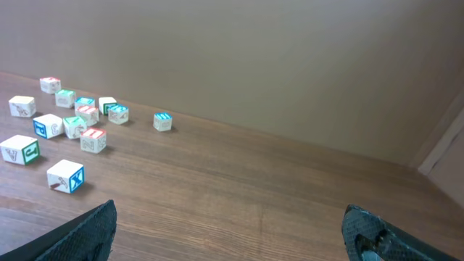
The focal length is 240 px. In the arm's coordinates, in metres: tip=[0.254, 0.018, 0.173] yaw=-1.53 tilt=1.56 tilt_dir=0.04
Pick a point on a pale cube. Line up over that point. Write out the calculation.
Pale cube: at (65, 174)
Going straight down, the gripper lands: below the picture
Offset right in the picture ~ -0.183 m
Offset up in the picture ~ 0.178 m
Picture right, in the arm's axes = (cos(yaw), sin(yaw)) = (cos(-1.53), sin(-1.53)) = (0.041, -0.999)
Picture up, in the arm's axes = (-sin(yaw), cos(yaw)) = (0.999, 0.041)
Move = offset right * picture right + offset up * picture up = -0.183 * (0.041, -0.999) + 0.178 * (0.999, 0.041) = (0.170, 0.190) m
Goal = tip + move = (0.254, 0.018) + (0.170, 0.190) = (0.424, 0.208) m
Distance to move = sqrt(0.170**2 + 0.190**2) = 0.255 m
Lined up already (within 0.02 m)? 0.255 >= 0.02, so no
